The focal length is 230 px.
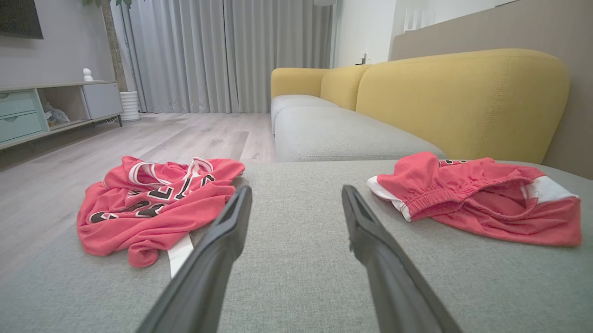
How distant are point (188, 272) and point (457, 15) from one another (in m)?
1.97

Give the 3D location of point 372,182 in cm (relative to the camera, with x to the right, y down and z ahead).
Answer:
(11.4, 0.9, 33.9)

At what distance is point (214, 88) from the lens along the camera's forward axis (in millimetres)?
3504

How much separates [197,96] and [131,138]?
1.68 m

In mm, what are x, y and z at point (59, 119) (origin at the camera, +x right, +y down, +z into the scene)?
(-2101, -506, 1885)

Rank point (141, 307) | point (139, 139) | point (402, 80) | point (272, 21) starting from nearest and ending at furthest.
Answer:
point (141, 307) < point (402, 80) < point (139, 139) < point (272, 21)

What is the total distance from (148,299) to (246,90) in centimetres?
375.7

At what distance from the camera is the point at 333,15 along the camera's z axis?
129.42 inches

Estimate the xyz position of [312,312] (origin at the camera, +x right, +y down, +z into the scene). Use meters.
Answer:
(0.013, 0.120, 0.197)

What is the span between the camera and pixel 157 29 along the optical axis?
121.95 inches

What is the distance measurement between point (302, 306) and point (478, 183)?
10.94 inches

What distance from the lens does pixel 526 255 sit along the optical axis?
251 millimetres

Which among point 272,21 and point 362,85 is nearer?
point 362,85

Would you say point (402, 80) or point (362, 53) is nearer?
point (402, 80)

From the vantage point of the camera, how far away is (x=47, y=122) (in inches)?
62.57

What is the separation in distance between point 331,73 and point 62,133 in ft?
9.44

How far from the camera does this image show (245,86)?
11.686ft

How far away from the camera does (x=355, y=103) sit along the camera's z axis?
70.06 inches

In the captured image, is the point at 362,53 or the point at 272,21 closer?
the point at 362,53

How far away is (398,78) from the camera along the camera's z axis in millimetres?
1164

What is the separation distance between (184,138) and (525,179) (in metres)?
2.35

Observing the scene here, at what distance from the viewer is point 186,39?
10.465ft

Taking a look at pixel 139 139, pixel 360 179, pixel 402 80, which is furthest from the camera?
pixel 139 139
